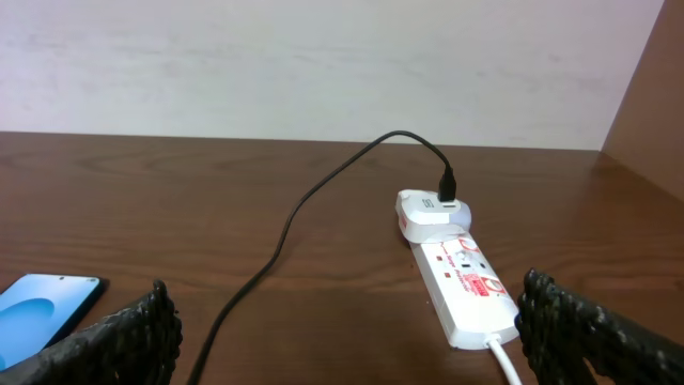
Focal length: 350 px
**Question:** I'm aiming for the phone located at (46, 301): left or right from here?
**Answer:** left

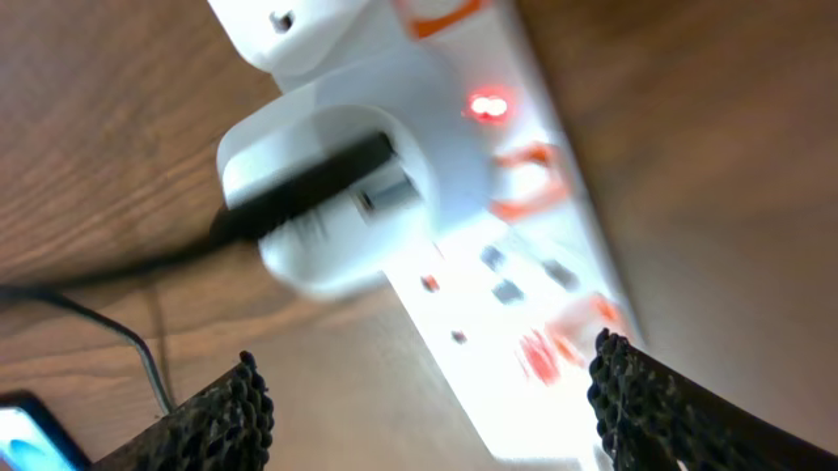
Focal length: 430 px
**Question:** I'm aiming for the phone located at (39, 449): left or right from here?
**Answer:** left

